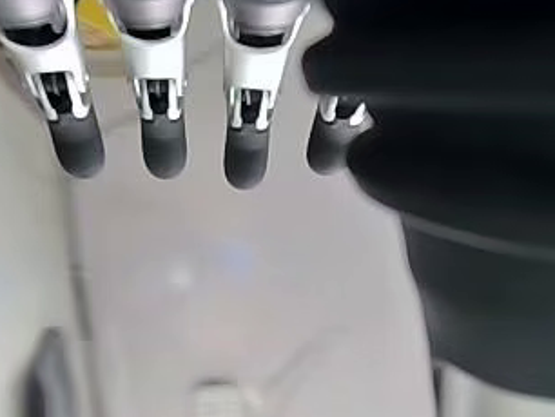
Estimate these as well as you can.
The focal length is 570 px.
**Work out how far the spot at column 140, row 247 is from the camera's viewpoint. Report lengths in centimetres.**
80.3 centimetres

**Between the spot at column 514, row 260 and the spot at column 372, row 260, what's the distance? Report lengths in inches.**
33.5 inches

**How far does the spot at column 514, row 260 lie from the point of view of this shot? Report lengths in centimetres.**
5.7 centimetres

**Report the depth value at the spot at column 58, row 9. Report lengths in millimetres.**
111 millimetres

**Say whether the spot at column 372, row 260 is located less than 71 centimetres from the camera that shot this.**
Nope

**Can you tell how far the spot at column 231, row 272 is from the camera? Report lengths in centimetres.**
83.8 centimetres

